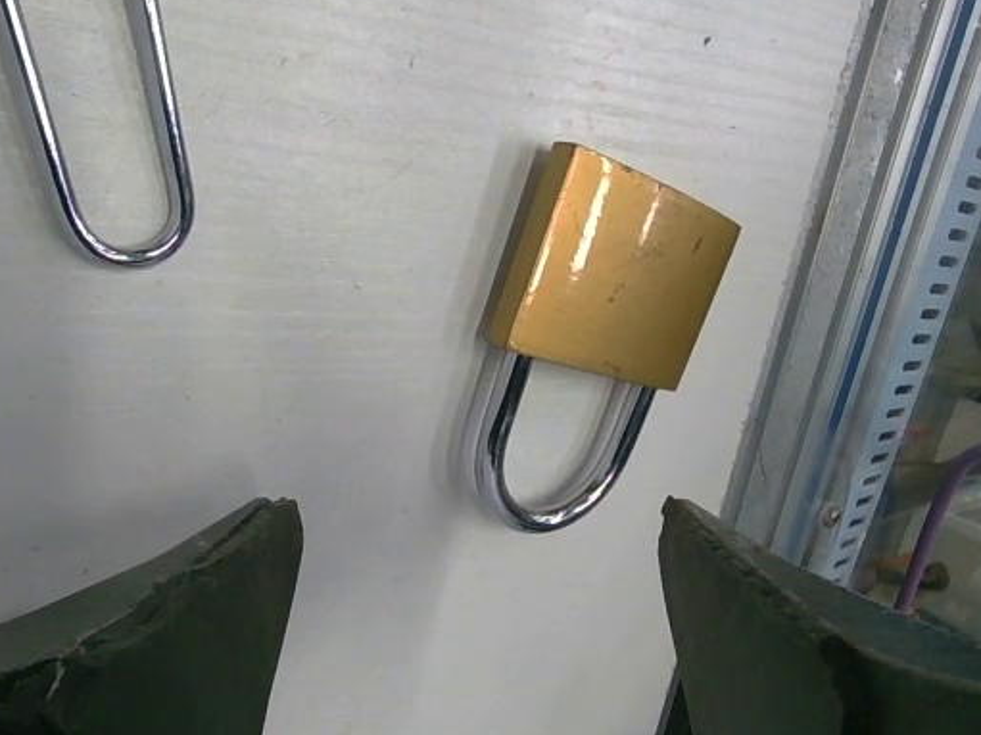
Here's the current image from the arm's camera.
**Question:** What distance is the rectangular brass padlock located at x=621, y=256 from the robot's fingertips? (Unit: centimetres) Reply in plain English.
**Answer:** It measures 7.8 cm.

